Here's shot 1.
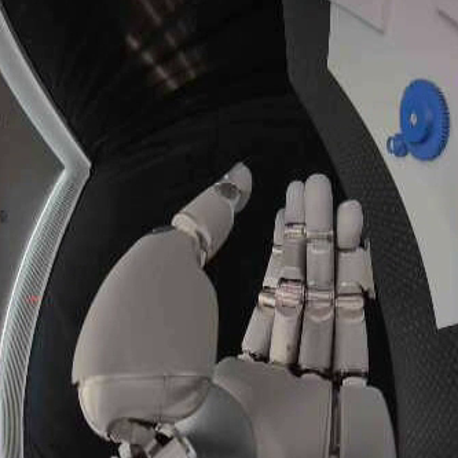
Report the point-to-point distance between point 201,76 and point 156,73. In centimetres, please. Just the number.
28.8
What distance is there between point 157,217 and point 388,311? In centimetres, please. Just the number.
92.8
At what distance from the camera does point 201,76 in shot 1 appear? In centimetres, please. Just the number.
107.8
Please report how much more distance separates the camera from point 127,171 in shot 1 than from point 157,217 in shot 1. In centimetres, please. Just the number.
25.6
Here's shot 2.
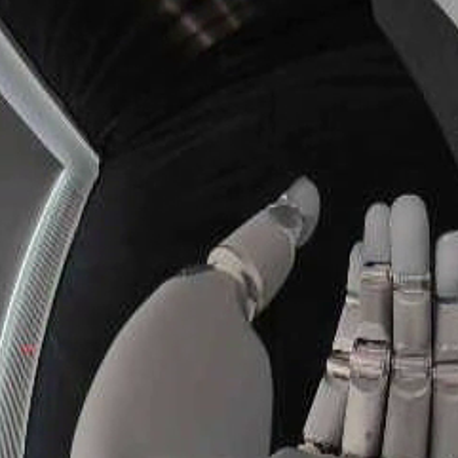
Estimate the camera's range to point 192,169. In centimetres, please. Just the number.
111.1
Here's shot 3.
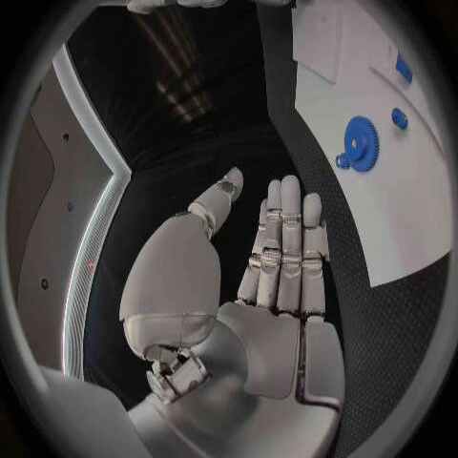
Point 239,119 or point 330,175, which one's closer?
point 330,175
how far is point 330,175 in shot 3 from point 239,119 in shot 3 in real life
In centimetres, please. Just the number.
119.4
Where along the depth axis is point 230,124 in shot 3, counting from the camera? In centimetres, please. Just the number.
112.9
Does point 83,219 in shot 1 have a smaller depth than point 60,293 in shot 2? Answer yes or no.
Yes.
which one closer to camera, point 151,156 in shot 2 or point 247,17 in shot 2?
point 247,17 in shot 2
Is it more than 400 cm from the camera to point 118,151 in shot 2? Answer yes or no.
No.
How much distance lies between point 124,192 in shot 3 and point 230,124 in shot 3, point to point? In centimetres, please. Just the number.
129.6
